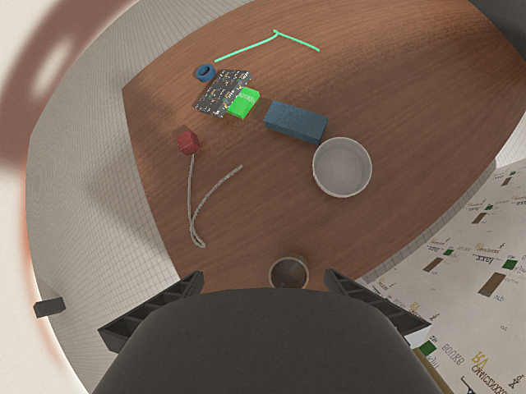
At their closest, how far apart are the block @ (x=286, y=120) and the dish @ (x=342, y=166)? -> 0.4 in.
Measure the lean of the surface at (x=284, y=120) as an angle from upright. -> 90 degrees.
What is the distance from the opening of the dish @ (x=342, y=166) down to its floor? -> 1.6 in.
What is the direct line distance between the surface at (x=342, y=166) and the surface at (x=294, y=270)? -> 8.1 in.
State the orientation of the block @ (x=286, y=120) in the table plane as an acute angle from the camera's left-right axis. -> 25 degrees.
